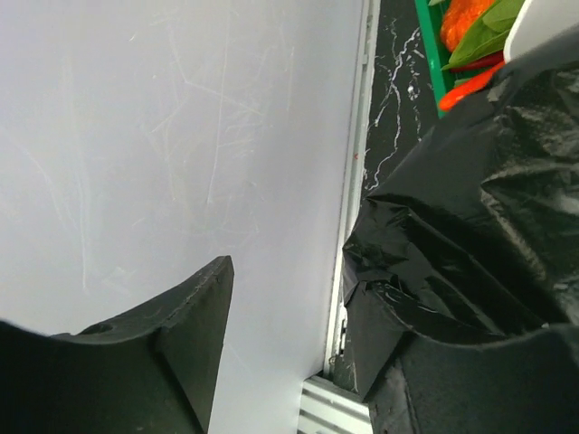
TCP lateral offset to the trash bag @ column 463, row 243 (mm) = right: 59
